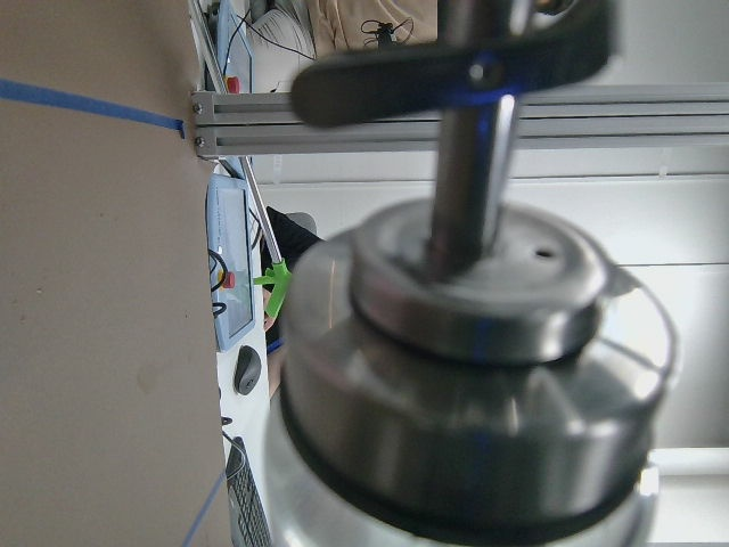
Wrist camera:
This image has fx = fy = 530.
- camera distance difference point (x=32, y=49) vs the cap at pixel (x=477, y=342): 17.1 cm.
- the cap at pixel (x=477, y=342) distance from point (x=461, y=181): 4.1 cm.
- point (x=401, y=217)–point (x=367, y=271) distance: 2.7 cm.
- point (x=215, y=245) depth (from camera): 85.0 cm.
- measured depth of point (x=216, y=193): 86.9 cm.
